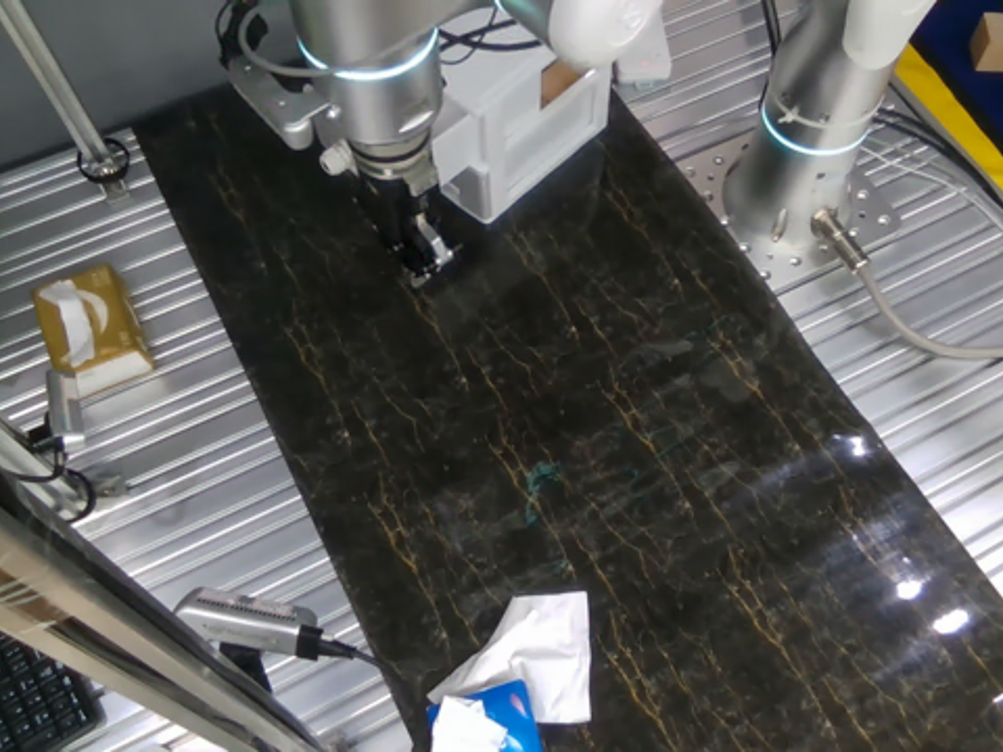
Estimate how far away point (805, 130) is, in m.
1.055
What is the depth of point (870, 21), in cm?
89.6
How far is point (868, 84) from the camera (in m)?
0.990
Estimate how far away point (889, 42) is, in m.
0.939
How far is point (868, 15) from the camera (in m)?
0.889
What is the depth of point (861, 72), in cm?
97.0
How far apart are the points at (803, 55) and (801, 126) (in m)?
0.086
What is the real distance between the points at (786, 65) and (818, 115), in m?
0.063
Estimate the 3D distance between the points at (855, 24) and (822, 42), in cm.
5.6
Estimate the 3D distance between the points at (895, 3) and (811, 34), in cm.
10.2
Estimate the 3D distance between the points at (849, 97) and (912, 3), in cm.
12.2
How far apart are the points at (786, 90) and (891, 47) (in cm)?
12.1
